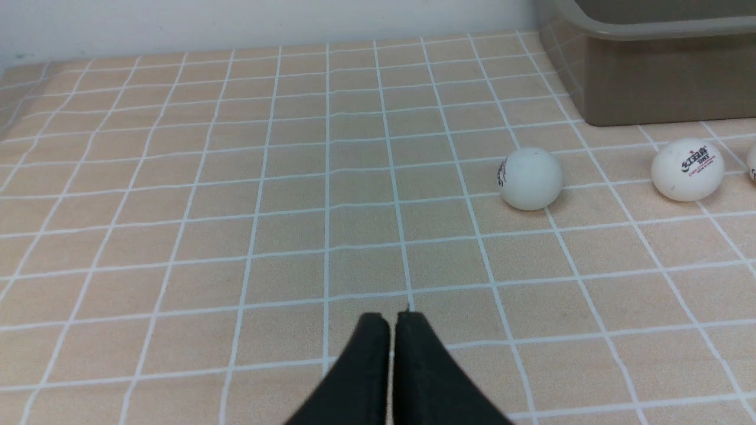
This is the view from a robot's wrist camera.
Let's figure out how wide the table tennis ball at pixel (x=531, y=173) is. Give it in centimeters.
Something like 3.9 cm.
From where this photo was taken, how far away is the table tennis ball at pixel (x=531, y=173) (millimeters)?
It's 321 mm away.
